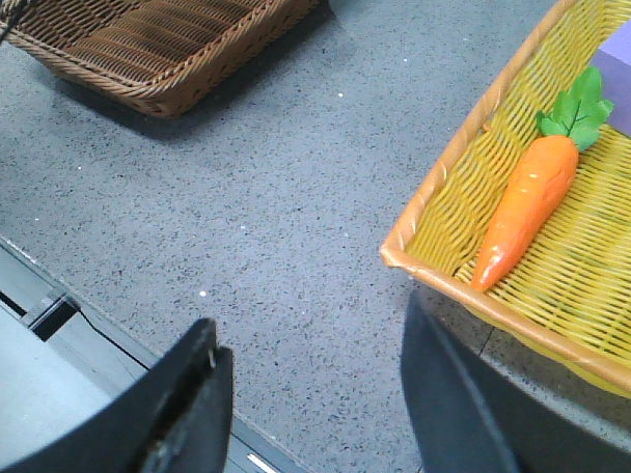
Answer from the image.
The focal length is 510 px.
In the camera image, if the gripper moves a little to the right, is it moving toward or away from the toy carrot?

Toward.

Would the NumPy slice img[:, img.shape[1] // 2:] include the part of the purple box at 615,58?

Yes.

